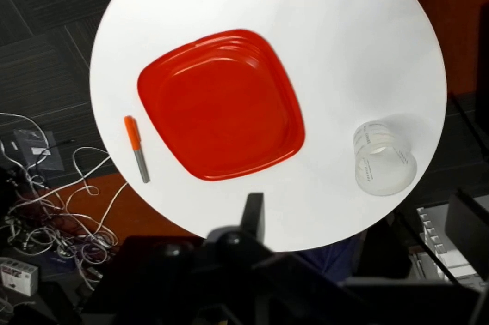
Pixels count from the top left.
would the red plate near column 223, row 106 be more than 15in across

no

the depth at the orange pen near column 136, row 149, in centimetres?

63.5cm

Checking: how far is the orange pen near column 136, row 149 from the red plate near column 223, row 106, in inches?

7.8in

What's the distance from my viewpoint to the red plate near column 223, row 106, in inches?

22.6in

